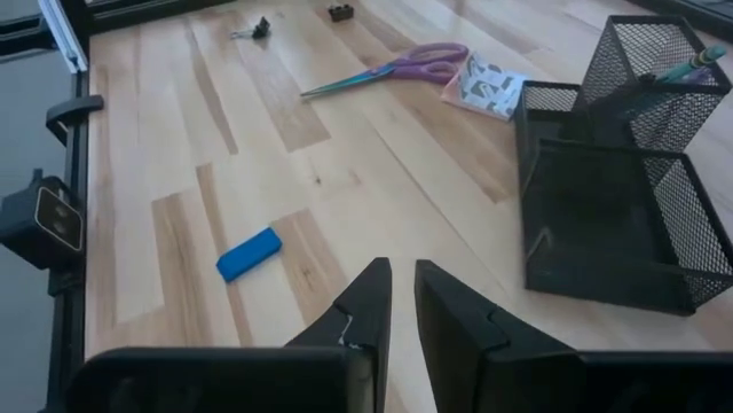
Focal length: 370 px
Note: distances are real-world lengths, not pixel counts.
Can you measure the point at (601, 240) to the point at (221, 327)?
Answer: approx. 28.6 cm
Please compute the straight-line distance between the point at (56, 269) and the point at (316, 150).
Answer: approx. 23.1 cm
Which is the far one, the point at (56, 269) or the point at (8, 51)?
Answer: the point at (8, 51)
